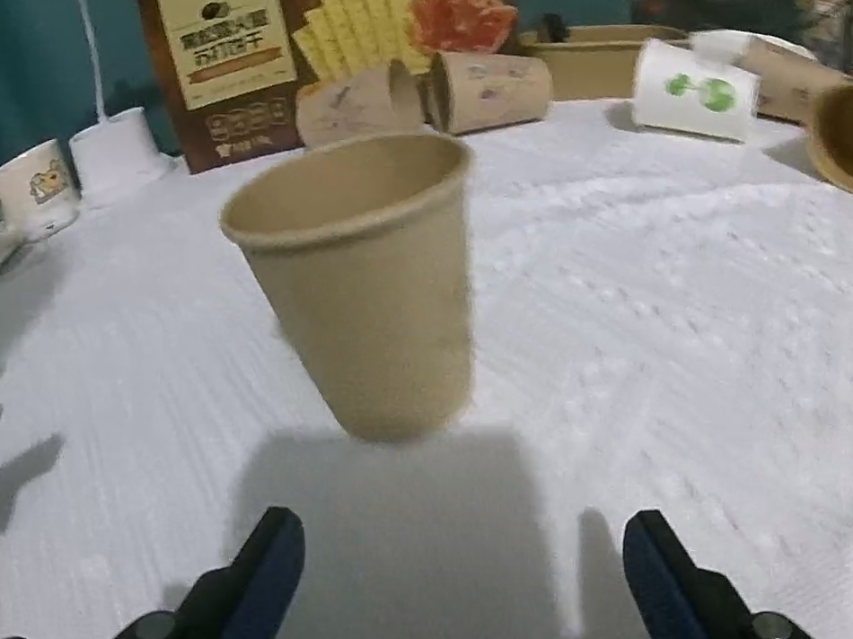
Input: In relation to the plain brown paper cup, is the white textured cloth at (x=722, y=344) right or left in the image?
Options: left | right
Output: right
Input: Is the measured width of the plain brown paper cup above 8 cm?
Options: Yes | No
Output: No
